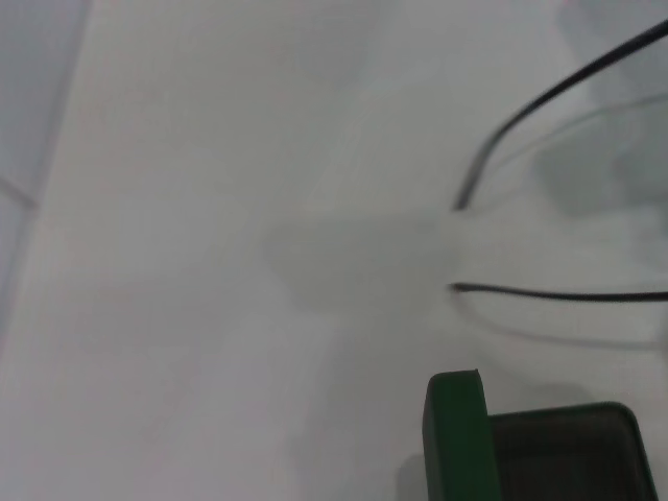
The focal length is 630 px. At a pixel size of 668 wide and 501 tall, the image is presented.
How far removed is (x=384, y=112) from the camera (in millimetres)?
388

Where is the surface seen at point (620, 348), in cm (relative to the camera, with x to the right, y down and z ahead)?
(13.1, 4.2, 28.6)

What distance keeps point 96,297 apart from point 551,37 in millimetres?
313

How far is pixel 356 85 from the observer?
40.4 centimetres

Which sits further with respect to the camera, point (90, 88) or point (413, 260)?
point (90, 88)

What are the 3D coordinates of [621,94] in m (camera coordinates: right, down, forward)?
(0.156, -0.085, 0.341)

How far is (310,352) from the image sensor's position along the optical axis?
333mm

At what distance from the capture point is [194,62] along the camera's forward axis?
1.521 feet

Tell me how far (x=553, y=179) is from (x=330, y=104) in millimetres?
147

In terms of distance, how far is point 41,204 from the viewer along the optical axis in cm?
43.8

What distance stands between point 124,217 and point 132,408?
5.11 inches

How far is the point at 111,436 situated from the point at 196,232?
12.7 cm

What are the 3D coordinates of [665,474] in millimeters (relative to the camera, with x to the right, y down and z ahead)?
(137, 90, 259)

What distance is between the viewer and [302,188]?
38.2 cm

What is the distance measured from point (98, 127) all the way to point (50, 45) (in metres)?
0.069

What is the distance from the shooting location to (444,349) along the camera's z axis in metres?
0.311

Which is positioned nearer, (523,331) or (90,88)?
(523,331)

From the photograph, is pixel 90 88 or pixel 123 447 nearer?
pixel 123 447

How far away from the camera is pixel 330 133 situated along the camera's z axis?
1.294 feet

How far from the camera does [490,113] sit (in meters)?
0.364

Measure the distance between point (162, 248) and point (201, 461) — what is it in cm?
13.5
